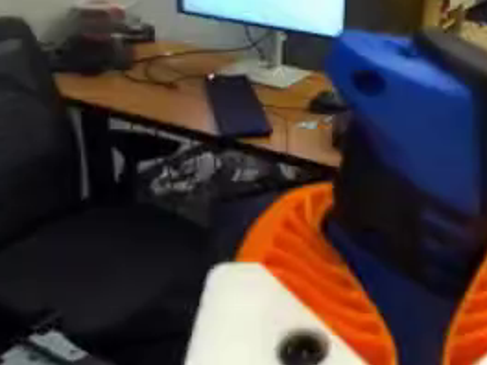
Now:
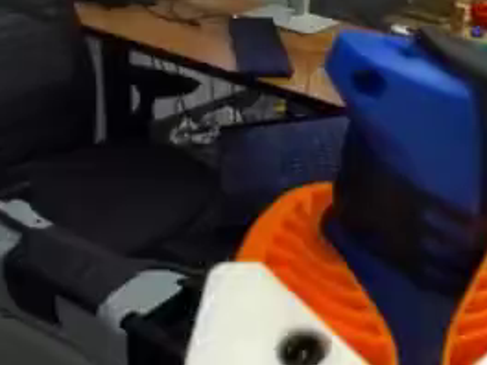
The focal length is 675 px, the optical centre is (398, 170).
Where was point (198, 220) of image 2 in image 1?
[189, 279]
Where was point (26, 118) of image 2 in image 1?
[14, 193]
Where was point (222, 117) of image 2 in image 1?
[202, 164]
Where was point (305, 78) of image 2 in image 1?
[283, 136]
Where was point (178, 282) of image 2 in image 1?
out of view
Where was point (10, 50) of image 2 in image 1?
out of view
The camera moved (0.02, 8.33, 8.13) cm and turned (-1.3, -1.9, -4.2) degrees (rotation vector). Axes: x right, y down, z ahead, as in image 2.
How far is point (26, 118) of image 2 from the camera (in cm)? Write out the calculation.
Match in image 1: (14, 193)
Lens distortion: small
With the camera's turn undone = (14, 193) rotated by (1.3, 1.9, 4.2) degrees = (43, 151)
Shift in y = 151 - 118 = 33 px
Pixels from centre = 151 - 170 = -19 px
Depth = (focal length × move down - pixels from centre × move ahead) / shift = (675 × 8.33 - (-19) × 8.13) / 33 = (5622.75 - (-154.47)) / 33 = 5777.22 / 33 = 175.1 cm
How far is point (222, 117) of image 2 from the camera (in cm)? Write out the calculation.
Match in image 1: (202, 164)
Lens distortion: small
With the camera's turn undone = (202, 164) rotated by (1.3, 1.9, 4.2) degrees = (227, 135)
Shift in y = 135 - 117 = 18 px
Pixels from centre = 135 - 170 = -35 px
Depth = (focal length × move down - pixels from centre × move ahead) / shift = (675 × 8.33 - (-35) × 8.13) / 18 = (5622.75 - (-284.55)) / 18 = 5907.3 / 18 = 328.2 cm
